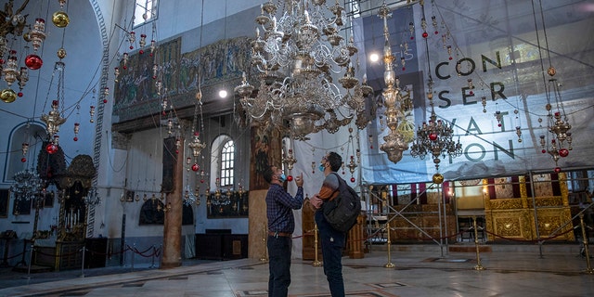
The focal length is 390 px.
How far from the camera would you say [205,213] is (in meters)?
18.2

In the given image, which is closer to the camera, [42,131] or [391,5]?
[391,5]

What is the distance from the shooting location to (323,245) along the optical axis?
348 cm

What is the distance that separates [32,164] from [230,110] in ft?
33.9

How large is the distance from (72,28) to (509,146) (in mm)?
17507

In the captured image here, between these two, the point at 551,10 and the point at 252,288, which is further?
the point at 551,10

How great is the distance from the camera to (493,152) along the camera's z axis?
1012cm

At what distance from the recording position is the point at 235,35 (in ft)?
43.5

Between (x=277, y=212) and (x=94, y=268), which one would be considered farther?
(x=94, y=268)

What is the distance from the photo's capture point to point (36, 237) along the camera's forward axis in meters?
14.8

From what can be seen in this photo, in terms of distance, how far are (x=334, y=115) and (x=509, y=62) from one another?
17.4 feet

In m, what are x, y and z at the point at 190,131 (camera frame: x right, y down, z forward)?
(-3.99, -0.65, 14.78)

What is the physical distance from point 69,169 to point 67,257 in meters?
3.24

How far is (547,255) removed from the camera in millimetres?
9594

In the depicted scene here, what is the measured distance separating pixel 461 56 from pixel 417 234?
5963 millimetres

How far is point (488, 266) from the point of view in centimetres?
754

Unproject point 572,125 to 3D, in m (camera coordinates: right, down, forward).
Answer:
(6.54, -0.54, 9.34)

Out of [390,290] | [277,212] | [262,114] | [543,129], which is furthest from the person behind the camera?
[543,129]

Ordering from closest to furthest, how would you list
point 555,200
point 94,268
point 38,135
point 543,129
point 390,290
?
point 390,290, point 543,129, point 555,200, point 94,268, point 38,135

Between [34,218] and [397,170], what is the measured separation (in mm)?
14658

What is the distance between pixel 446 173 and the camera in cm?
1062

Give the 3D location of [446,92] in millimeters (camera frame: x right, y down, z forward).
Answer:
(4151, -1555, 10891)

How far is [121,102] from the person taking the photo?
16.0 m
